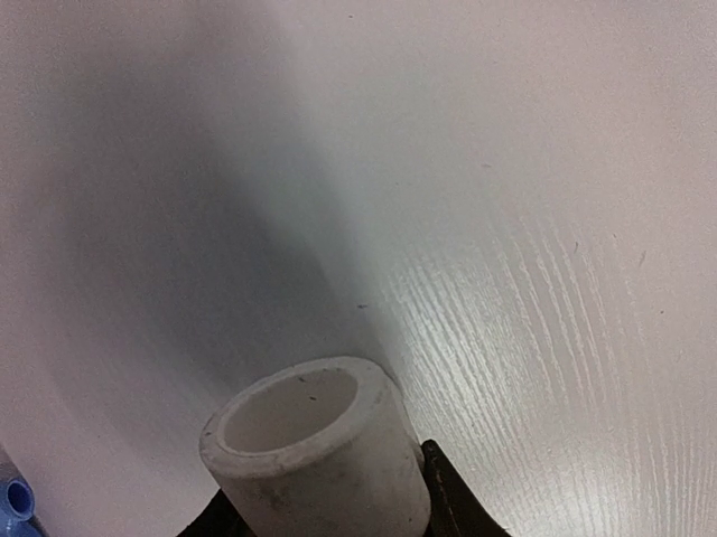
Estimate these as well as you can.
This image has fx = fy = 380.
[request] Which one is farther, camera-wise: point <392, 170> or the short white pipe fitting at <315, 446>?
[reply] point <392, 170>
[request] How far is point <157, 209> away from the short white pipe fitting at <315, 446>, in centimetres?
[reply] 7.6
[request] Work out how far point <560, 492> is from the camera's viewpoint. (in centimetres)
[reply] 11.2
